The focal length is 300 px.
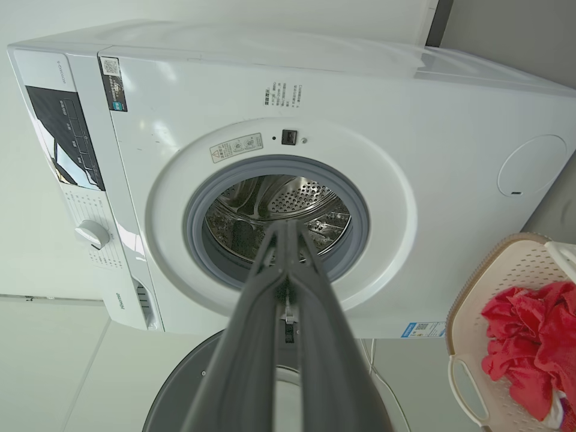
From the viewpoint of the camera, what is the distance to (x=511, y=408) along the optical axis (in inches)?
18.96

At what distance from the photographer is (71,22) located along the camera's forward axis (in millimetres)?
780

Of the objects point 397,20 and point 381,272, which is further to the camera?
point 397,20

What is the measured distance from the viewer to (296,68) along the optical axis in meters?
0.368

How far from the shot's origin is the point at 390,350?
1151 millimetres

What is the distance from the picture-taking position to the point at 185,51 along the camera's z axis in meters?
0.363

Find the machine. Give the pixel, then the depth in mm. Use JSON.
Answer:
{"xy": [381, 179], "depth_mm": 490}

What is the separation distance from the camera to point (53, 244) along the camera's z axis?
3.882ft

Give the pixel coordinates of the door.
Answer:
[189, 390]

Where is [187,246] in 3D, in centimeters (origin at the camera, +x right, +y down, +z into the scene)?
(-19.2, 5.8, 56.2)

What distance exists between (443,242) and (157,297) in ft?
1.926

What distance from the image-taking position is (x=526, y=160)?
467 mm

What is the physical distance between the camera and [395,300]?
664mm

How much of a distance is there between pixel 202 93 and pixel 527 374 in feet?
2.063

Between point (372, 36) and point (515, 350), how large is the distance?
85.4 cm

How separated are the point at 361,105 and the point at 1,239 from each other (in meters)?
1.495

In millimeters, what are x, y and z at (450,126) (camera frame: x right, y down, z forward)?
(231, -128, 424)

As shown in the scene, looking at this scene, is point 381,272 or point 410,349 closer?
point 381,272

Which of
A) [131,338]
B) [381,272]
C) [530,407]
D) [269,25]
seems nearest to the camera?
[530,407]
